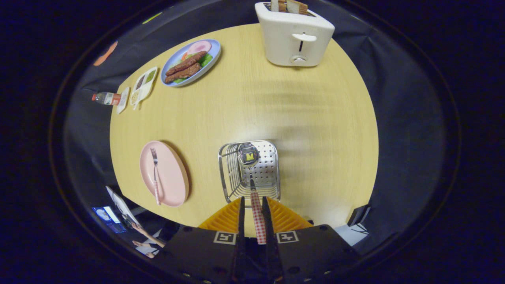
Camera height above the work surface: 26 cm
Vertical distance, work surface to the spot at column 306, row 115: 0 cm
